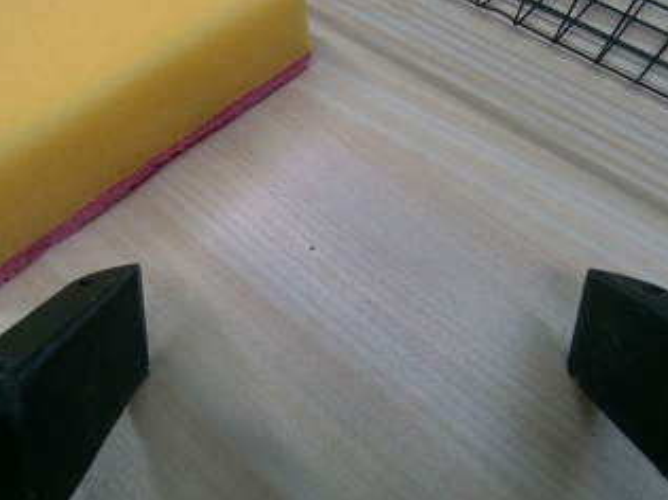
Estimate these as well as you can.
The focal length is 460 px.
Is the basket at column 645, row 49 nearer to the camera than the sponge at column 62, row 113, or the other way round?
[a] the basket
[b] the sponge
b
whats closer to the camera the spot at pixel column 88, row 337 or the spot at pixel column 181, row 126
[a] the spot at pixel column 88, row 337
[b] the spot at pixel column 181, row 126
a
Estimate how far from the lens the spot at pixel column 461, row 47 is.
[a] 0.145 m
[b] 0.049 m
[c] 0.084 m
a
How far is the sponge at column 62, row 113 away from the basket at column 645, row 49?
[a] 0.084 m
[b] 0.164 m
b
